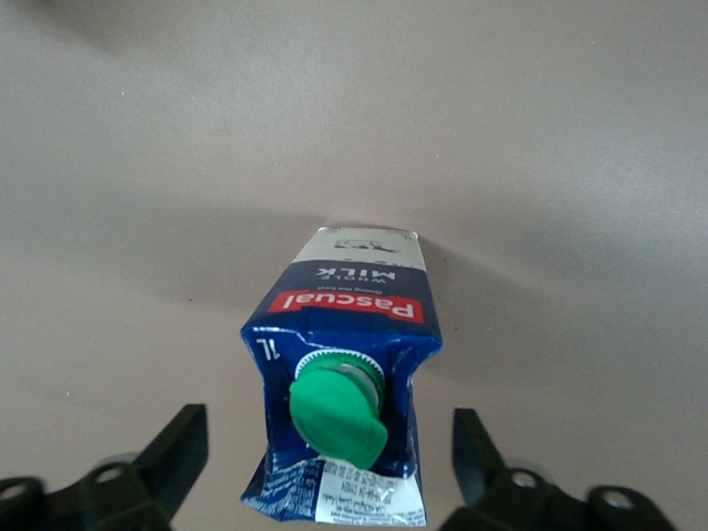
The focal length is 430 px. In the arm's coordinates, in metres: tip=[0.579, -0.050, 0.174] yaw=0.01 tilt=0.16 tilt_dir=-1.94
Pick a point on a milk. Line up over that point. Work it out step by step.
Milk: at (345, 365)
Where the gripper would land: (330, 432)
Offset right in the picture ≈ 0.009 m
Offset up in the picture ≈ 0.039 m
Picture right, in the arm's axes = (cos(yaw), sin(yaw)) = (cos(0.01), sin(0.01)) = (1.000, 0.010)
Picture up, in the arm's axes = (-sin(yaw), cos(yaw)) = (-0.010, 1.000)
Move = offset right × picture right + offset up × picture up = 0.009 × (1.000, 0.010) + 0.039 × (-0.010, 1.000) = (0.009, 0.039) m
Goal = tip + move = (0.579, -0.050) + (0.009, 0.039) = (0.588, -0.011) m
Length of the move = √(0.009² + 0.039²) = 0.040 m
Lined up before the move (within 0.02 m)? 0.040 ≥ 0.02, so no
